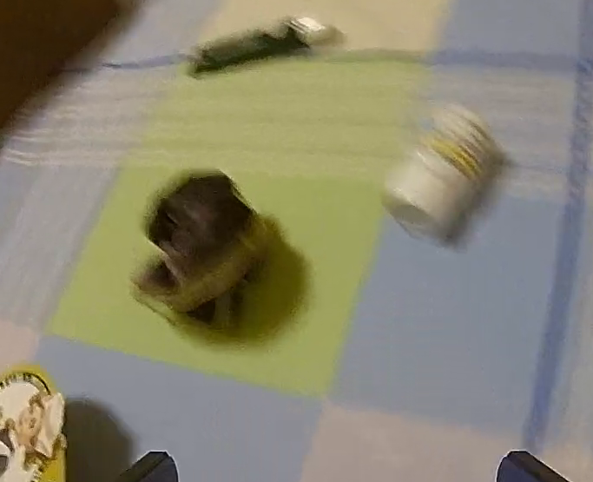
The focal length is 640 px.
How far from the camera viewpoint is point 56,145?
377 mm

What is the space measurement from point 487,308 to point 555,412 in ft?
0.154

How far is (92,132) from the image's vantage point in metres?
0.370

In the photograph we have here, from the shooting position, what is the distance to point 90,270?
31.3 cm

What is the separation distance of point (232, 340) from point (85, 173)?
5.90 inches

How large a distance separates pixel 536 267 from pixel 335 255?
0.268 feet

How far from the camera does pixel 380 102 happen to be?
30.5cm

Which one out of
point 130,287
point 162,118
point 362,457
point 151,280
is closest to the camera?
point 362,457

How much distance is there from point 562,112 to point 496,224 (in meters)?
0.066

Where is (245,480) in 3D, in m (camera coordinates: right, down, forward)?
(-0.020, 0.089, 0.232)

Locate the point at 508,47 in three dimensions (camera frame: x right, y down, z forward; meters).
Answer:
(0.102, -0.096, 0.298)

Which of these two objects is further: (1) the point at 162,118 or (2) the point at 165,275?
(1) the point at 162,118

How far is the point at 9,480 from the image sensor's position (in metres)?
0.213

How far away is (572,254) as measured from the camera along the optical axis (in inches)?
9.18

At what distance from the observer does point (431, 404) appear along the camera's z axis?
0.223m

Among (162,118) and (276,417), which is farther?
(162,118)

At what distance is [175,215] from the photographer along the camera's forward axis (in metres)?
0.256

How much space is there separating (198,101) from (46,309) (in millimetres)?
137

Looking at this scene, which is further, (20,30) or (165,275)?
(20,30)

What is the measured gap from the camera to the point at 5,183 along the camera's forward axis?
37.7 centimetres

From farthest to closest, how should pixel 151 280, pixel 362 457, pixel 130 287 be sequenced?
pixel 130 287
pixel 151 280
pixel 362 457

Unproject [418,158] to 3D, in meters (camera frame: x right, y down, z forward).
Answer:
(0.047, -0.032, 0.250)

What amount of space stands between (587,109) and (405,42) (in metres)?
0.101
